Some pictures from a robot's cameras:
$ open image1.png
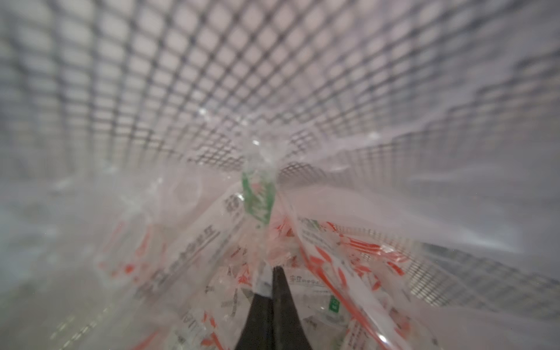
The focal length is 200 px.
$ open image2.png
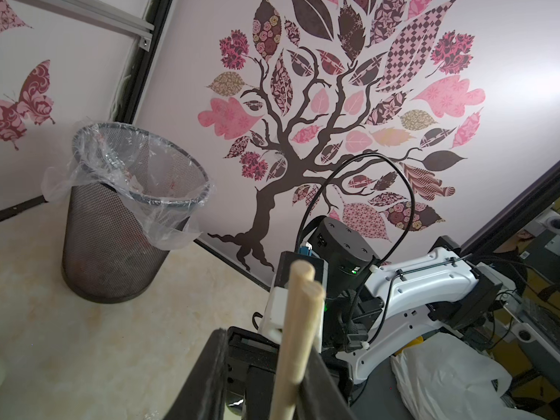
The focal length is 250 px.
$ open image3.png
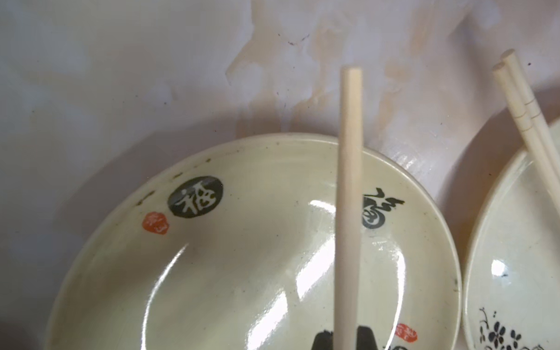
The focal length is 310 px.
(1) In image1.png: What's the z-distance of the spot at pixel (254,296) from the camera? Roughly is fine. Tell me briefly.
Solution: Around 7cm.
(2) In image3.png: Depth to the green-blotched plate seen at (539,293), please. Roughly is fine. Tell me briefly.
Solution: 15cm from the camera.
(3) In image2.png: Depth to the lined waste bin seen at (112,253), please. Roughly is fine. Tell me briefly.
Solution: 41cm, roughly.
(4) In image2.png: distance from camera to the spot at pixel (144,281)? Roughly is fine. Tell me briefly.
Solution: I'd estimate 49cm.
